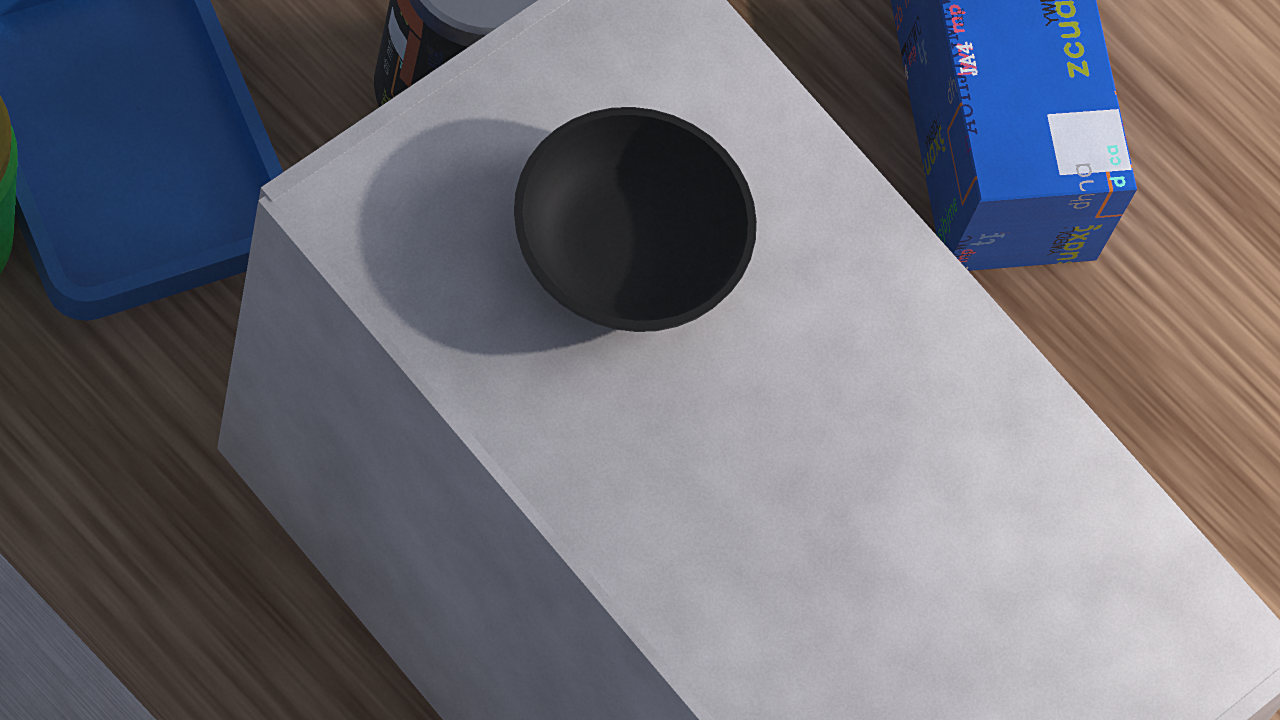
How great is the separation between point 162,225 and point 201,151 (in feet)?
0.117

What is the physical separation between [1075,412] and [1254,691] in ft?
0.371

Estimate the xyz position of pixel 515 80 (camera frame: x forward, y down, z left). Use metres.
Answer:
(1.549, -0.096, 0.043)

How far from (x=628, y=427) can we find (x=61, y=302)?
310 millimetres

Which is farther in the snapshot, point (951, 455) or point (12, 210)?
point (12, 210)

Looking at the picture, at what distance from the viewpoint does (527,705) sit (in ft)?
5.236

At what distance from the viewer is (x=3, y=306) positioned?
67.91 inches

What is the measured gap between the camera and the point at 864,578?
149.3cm

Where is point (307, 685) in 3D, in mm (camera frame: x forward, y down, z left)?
(1682, 122, 124)

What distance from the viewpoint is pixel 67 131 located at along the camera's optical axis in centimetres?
175.5

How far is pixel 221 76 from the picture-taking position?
69.57 inches

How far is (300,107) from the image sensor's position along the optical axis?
5.833 feet

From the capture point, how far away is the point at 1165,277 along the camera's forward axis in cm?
180.5

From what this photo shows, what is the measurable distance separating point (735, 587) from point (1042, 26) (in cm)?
37.0

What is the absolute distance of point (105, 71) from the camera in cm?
176.8

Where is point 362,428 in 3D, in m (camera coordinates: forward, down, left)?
(1.566, 0.024, 0.097)

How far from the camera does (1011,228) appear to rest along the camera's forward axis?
69.26 inches

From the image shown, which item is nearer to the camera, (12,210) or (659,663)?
(659,663)

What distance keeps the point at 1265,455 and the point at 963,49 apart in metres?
0.201

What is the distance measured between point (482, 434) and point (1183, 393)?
39.6cm
